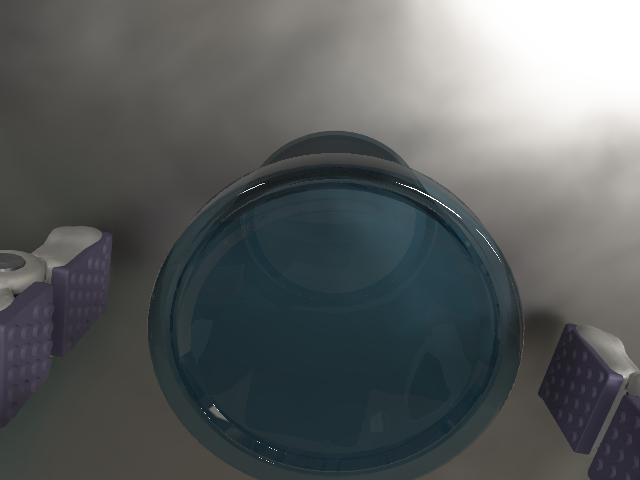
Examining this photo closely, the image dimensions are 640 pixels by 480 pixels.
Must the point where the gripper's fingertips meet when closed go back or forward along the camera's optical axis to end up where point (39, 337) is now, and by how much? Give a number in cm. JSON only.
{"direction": "back", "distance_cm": 3.7}

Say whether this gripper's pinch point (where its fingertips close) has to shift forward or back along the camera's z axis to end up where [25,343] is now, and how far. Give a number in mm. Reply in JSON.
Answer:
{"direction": "back", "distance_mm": 42}

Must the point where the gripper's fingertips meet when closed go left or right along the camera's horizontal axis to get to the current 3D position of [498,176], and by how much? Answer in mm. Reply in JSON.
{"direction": "right", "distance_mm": 42}

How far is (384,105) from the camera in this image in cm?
14.1

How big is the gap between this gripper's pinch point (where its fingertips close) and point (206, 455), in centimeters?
7.0

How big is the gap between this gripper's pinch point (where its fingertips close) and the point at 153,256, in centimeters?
5.2

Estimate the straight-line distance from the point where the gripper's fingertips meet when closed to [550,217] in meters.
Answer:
0.062

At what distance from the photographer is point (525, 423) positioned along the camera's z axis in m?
0.173

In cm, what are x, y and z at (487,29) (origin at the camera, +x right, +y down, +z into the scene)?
(3.9, -4.9, 13.4)

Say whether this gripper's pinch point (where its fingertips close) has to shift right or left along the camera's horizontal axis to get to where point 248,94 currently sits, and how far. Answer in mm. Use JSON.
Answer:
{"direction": "left", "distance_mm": 21}

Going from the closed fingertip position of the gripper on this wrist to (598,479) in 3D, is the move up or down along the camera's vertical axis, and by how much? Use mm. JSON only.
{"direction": "down", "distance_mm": 32}

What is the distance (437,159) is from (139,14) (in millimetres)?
80

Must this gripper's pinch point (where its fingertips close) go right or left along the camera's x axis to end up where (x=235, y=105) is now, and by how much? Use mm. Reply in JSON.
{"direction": "left", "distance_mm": 25}

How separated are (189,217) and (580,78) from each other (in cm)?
10.4

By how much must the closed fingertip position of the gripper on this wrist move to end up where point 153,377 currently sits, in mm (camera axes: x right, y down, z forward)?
(-54, 21, 22)

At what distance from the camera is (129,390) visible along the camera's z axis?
0.566 feet

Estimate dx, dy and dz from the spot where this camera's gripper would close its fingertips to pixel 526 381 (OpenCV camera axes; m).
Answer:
(0.057, 0.022, 0.020)

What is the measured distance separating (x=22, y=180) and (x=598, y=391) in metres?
0.151

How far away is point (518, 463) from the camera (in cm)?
17.9

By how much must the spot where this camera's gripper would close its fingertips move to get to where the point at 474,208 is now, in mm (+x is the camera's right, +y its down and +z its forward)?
(37, -28, 1)
